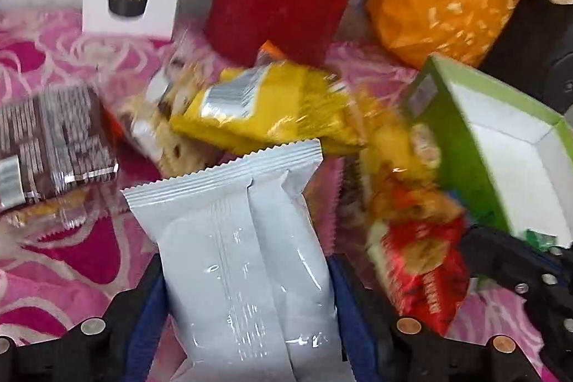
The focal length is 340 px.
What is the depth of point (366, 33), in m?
0.411
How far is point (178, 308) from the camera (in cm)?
10.3
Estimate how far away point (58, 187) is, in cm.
16.0
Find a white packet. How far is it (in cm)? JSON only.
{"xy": [244, 259], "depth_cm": 10.1}
